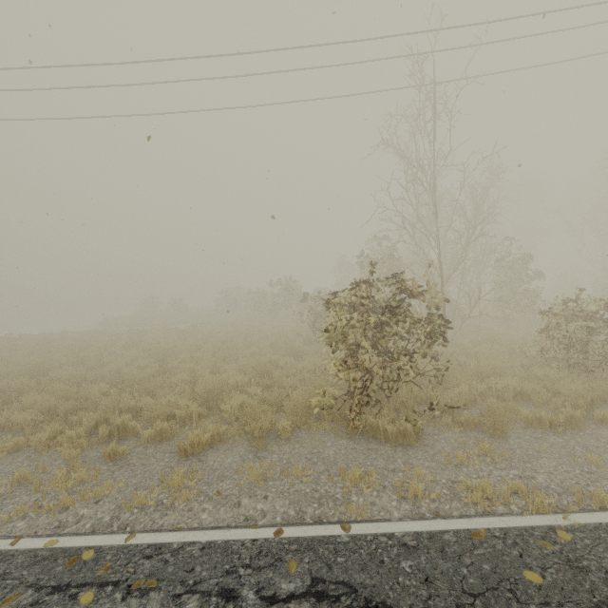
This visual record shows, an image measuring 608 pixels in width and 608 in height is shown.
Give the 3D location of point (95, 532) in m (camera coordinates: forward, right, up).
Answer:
(3.80, -2.61, -2.86)

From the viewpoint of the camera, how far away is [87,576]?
3.09m

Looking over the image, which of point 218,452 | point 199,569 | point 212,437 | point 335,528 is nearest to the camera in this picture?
point 199,569

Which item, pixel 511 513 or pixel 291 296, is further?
pixel 291 296

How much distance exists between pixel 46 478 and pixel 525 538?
22.9 feet

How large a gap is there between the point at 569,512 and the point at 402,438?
238 cm

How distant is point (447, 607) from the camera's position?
2.57 m

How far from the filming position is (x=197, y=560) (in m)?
3.20

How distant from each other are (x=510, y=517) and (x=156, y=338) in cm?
1830

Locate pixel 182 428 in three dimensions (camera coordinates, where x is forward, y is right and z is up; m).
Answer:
(6.52, -2.60, -2.68)

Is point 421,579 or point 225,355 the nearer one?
point 421,579

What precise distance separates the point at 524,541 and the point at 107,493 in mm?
5528

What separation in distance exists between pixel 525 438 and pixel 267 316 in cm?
2202

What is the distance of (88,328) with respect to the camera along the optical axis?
3005cm

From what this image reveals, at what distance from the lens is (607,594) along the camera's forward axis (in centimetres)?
261

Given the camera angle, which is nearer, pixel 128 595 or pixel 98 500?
pixel 128 595

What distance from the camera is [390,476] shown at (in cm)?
464

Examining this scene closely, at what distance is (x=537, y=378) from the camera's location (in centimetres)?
792

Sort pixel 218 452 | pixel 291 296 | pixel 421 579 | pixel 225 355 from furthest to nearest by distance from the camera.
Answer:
1. pixel 291 296
2. pixel 225 355
3. pixel 218 452
4. pixel 421 579

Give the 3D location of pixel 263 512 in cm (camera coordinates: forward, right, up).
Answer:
(400, -53, -275)

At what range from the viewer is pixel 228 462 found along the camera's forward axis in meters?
5.28

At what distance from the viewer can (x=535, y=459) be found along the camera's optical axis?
4852 millimetres

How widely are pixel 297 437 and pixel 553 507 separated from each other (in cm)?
391
